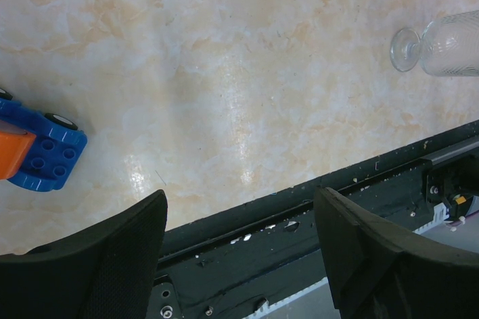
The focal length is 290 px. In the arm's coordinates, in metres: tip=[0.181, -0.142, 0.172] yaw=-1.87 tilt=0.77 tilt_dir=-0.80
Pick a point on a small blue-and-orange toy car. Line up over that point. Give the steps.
Small blue-and-orange toy car: at (19, 144)
Going straight down, the gripper lands at: (176, 145)
Error right in the picture ≈ -0.114 m
Error up in the picture ≈ 0.018 m
Picture right, in the arm's axes = (cos(yaw), sin(yaw)) = (cos(-1.87), sin(-1.87)) = (-0.295, -0.956)
Picture up, in the arm's axes = (-sin(yaw), cos(yaw)) = (0.956, -0.295)
Move = error right * picture right + error up * picture up = -0.114 * (-0.295, -0.956) + 0.018 * (0.956, -0.295) = (0.051, 0.104) m
New position = tip + move = (0.181, -0.142) + (0.051, 0.104) = (0.232, -0.038) m
Distance to move = sqrt(0.051^2 + 0.104^2) = 0.116 m
Lined up to begin with (within 0.02 m)? 0.116 >= 0.02, so no
